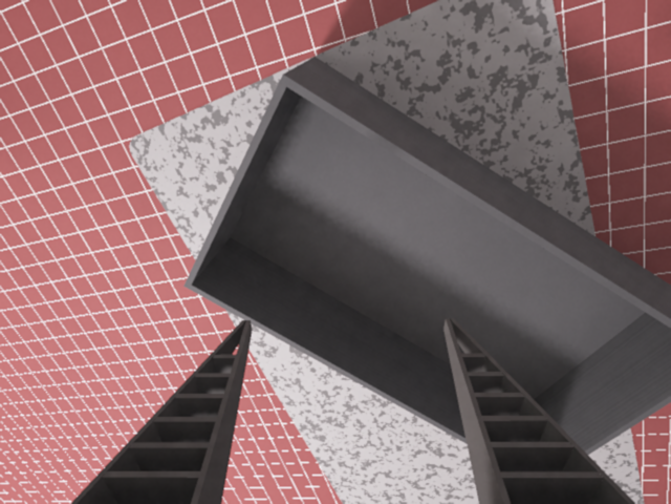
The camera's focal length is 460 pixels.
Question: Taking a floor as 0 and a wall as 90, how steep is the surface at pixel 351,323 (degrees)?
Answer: 90 degrees

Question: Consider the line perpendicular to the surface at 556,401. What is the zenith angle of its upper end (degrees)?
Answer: 90 degrees

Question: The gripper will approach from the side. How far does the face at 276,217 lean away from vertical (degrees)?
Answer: 90 degrees

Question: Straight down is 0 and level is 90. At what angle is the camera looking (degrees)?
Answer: 31 degrees

